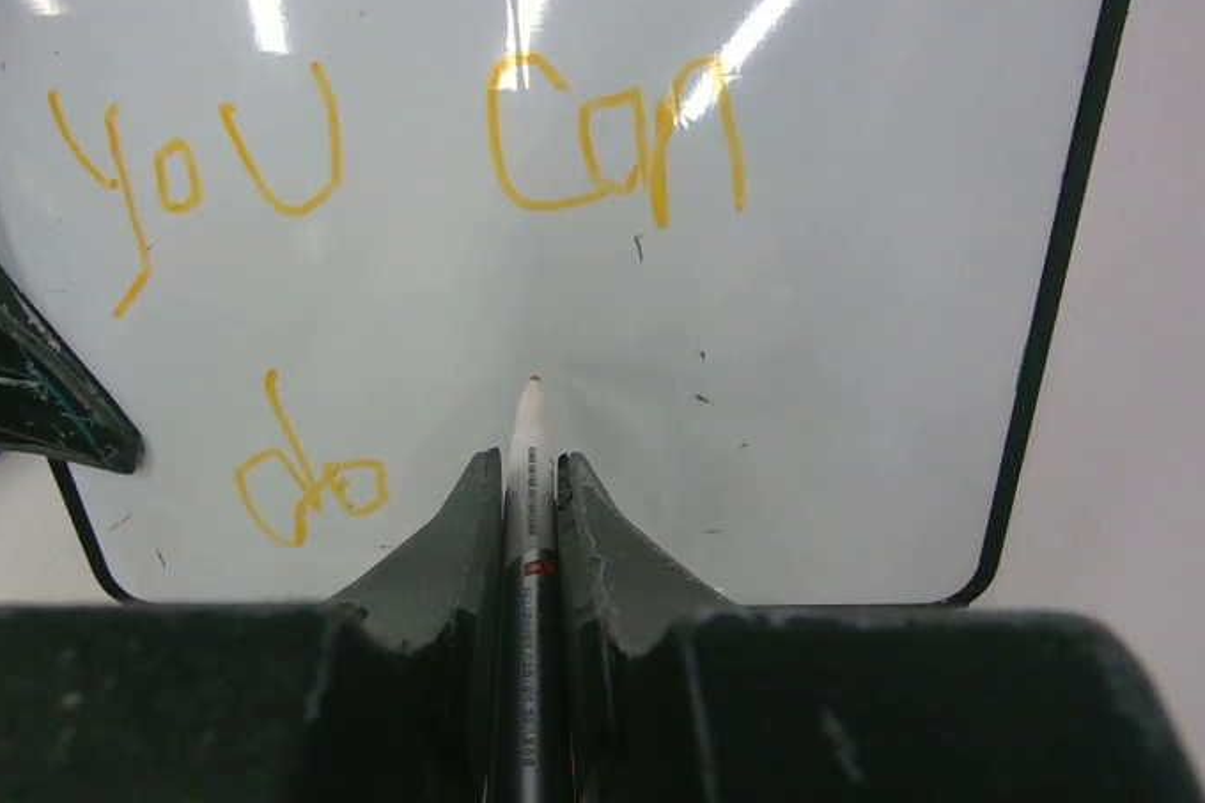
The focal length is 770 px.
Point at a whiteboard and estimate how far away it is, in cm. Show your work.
Location: (364, 183)
Endpoints: (13, 278), (1039, 278)
Apparent span = 1039 - 13 = 1026 px
Real span ≈ 30.1 cm
Distance = focal length * real span / apparent span = 770 * 30.1 / 1026 = 22.6 cm
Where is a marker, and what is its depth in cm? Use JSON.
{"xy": [530, 745], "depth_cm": 8.2}
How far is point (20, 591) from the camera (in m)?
0.303
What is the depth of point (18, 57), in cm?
20.4
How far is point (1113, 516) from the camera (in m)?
0.298
